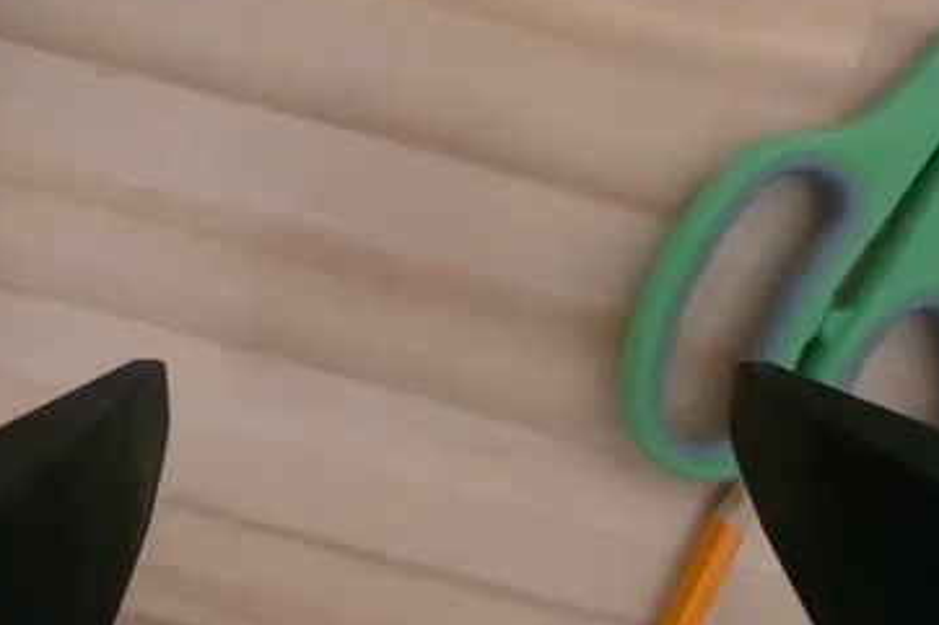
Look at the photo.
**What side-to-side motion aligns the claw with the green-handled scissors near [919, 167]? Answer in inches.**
3.7 in to the right

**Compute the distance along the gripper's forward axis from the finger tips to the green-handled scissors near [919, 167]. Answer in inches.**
2.4 in

